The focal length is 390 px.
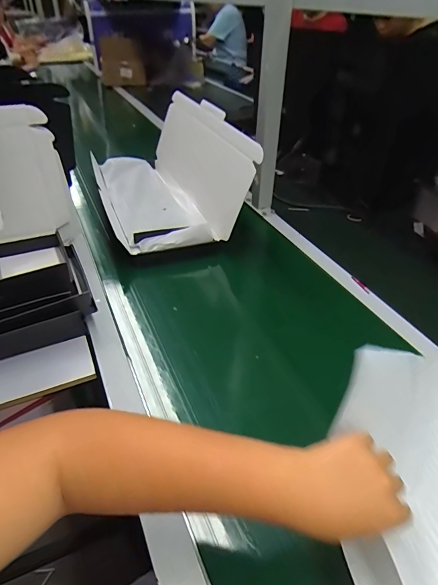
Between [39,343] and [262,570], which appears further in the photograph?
[39,343]

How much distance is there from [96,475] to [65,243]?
1.541ft

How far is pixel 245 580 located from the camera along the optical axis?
0.446 meters

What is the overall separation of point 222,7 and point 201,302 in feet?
7.648

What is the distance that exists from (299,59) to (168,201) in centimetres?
38.2

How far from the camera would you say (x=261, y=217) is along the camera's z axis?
34.48 inches

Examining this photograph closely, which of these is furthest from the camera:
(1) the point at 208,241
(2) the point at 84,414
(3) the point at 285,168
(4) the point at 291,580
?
(3) the point at 285,168

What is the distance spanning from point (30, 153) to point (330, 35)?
0.595 metres

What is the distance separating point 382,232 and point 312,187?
0.227 metres

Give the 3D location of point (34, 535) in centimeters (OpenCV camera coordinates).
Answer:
(-12.9, 16.9, 27.4)

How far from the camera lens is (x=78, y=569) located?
940mm

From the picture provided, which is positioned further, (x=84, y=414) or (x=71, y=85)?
(x=71, y=85)

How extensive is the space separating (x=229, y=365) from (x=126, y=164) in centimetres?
61.9

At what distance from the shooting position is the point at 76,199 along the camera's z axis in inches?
35.83

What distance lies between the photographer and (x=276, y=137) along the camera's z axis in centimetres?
84.2

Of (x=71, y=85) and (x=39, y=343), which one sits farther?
(x=71, y=85)

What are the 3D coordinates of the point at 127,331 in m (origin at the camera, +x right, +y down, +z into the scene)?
(-0.143, 0.060, 0.617)

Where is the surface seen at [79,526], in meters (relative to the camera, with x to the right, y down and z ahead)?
(-0.302, 0.507, 0.852)

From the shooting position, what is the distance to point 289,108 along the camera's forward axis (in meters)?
0.826

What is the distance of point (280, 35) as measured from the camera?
2.468ft

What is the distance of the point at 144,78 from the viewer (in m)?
1.935

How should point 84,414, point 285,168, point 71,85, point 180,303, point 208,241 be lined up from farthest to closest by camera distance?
point 71,85, point 285,168, point 180,303, point 208,241, point 84,414

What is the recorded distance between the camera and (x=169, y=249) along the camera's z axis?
74.5 centimetres
